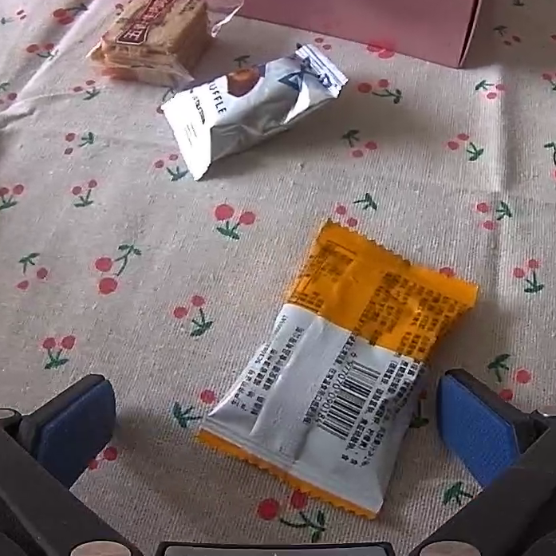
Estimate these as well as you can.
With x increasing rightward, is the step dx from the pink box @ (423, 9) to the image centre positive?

No.

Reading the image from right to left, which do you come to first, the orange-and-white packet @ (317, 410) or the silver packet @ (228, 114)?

The orange-and-white packet.

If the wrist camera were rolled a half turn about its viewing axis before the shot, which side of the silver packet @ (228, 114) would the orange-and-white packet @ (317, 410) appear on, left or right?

Left.

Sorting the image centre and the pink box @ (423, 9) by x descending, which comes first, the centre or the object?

The object.

